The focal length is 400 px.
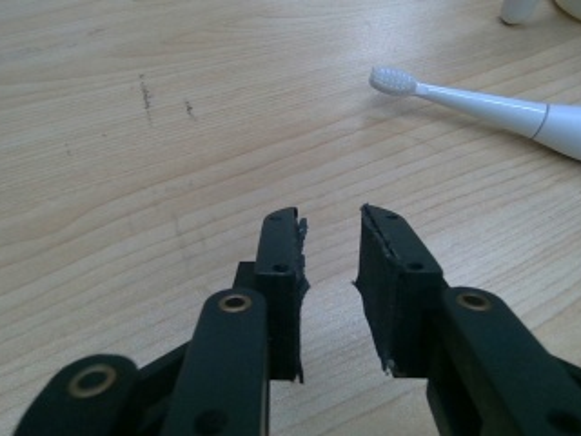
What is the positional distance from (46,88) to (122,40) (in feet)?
0.175

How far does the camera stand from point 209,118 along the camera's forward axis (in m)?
0.202

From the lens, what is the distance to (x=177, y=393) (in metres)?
0.053

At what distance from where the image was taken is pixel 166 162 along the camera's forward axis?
18.8cm

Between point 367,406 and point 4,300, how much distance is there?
144 millimetres

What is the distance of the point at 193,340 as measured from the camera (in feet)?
0.206

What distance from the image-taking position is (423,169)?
0.182m

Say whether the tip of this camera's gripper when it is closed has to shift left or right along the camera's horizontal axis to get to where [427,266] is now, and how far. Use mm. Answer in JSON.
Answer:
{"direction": "right", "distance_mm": 17}

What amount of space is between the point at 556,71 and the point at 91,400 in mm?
258

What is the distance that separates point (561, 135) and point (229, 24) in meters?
0.192

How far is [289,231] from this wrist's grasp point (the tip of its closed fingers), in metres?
0.024

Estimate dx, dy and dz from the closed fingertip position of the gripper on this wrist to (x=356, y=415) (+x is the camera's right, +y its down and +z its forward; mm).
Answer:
(13, 58, 17)

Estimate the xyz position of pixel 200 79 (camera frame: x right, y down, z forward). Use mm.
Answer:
(-50, -77, 219)

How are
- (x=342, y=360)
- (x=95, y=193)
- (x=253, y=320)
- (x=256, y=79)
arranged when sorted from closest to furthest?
1. (x=253, y=320)
2. (x=342, y=360)
3. (x=95, y=193)
4. (x=256, y=79)

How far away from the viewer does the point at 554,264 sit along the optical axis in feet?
0.511

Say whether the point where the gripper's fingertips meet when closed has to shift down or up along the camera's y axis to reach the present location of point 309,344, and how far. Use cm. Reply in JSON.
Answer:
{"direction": "down", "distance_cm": 3.8}

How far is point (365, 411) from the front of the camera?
0.429 feet

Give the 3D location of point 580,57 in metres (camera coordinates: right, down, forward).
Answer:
(0.162, -0.090, 0.219)

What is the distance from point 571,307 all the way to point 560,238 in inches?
1.17

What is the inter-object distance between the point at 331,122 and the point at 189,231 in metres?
0.089

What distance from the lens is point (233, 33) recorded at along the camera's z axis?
24.0 cm

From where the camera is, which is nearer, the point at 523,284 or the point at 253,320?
the point at 253,320

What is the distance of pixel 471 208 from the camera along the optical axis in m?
0.170

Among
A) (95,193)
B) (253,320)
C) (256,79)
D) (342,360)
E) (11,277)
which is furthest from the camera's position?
(256,79)

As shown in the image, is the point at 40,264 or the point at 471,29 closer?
the point at 40,264

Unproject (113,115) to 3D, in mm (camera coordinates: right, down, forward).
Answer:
(-93, -54, 206)

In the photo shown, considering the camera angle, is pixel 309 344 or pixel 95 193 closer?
pixel 309 344
